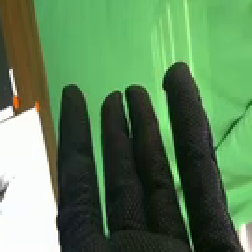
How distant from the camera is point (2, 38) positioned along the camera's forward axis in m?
0.345

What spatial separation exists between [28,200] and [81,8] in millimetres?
972

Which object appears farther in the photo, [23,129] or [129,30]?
[129,30]

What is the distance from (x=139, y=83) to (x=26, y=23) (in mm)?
909

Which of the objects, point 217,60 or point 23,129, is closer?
point 23,129

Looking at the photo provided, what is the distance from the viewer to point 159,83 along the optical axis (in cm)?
129.3

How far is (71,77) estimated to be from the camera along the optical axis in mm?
1278

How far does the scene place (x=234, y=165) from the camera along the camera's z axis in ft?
4.451

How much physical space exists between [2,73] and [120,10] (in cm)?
96.1

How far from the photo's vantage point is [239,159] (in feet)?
4.440

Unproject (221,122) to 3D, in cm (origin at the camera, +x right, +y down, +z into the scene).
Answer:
(62.8, -1.4, 132.3)

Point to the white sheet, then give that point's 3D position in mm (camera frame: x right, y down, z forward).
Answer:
(21, 155), at (-162, 26, 353)

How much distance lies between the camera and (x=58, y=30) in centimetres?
123.7

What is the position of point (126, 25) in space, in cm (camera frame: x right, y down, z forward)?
(0.3, -33.0, 123.7)

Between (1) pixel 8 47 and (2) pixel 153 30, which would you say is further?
(2) pixel 153 30

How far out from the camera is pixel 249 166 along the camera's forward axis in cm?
136.8

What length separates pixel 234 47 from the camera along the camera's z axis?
1.276 meters

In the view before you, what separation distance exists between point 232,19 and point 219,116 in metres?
0.356
